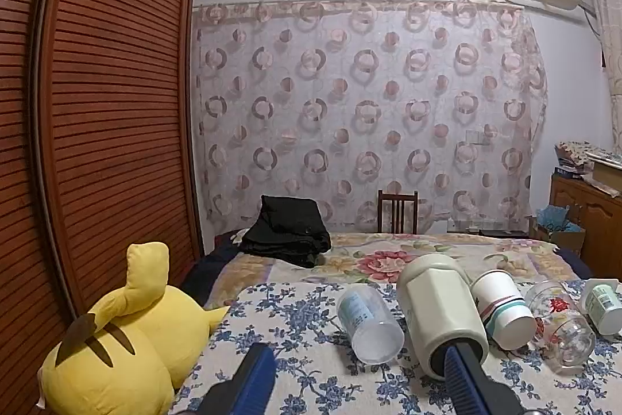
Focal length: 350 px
Distance of the wooden wardrobe from the lens? Measure in cm. No need to be exact.
58
What width must the gripper clear to close on the frosted plastic cup near (372,330)? Measure in cm. No need to be exact.
5
As seen in the photo, which lies farther from the camera: the frosted plastic cup near (372,330) or the yellow plush toy?
yellow plush toy
